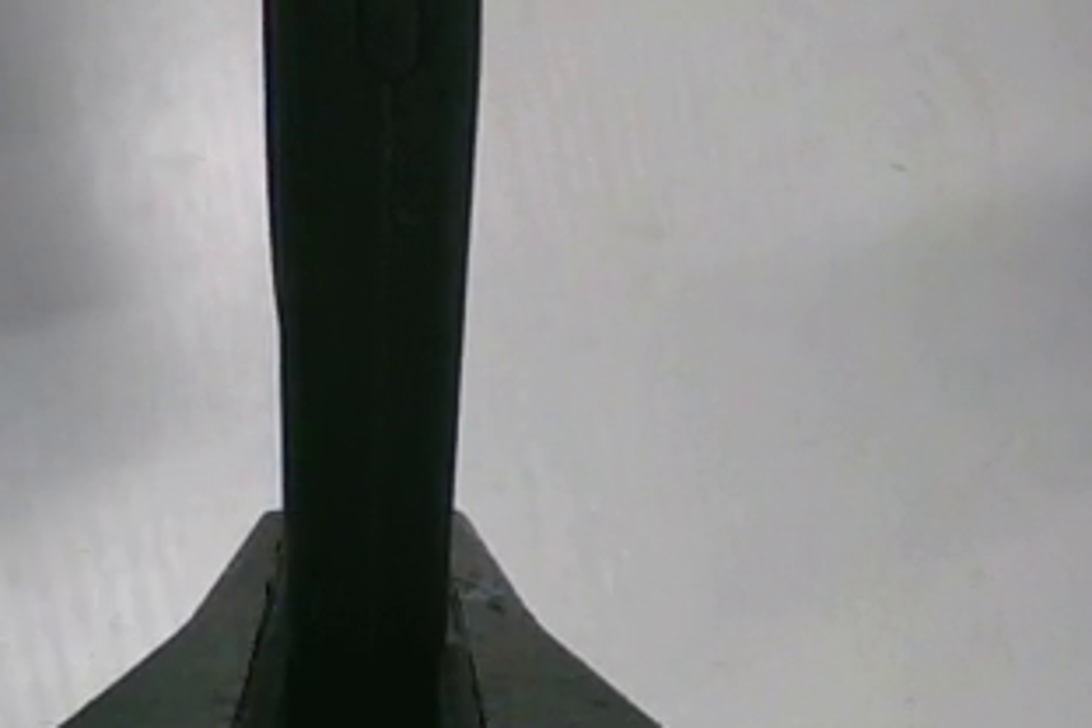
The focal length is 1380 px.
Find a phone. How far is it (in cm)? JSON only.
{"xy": [376, 117], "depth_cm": 8.0}
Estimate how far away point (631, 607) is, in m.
0.27
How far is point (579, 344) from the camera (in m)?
0.26
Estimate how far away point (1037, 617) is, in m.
0.33
